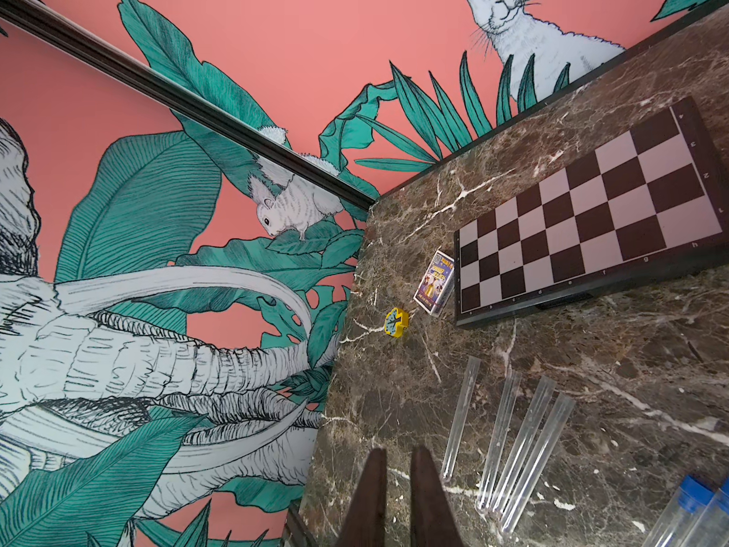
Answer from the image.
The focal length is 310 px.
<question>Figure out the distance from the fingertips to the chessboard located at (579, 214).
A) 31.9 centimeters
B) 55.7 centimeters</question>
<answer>A) 31.9 centimeters</answer>
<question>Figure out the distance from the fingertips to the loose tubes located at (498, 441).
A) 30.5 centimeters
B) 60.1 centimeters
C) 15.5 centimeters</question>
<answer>A) 30.5 centimeters</answer>
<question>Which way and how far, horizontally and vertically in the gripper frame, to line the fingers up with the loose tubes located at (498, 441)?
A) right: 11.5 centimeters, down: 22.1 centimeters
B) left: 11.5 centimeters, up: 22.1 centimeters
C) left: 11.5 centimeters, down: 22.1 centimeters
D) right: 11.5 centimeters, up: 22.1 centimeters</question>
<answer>A) right: 11.5 centimeters, down: 22.1 centimeters</answer>
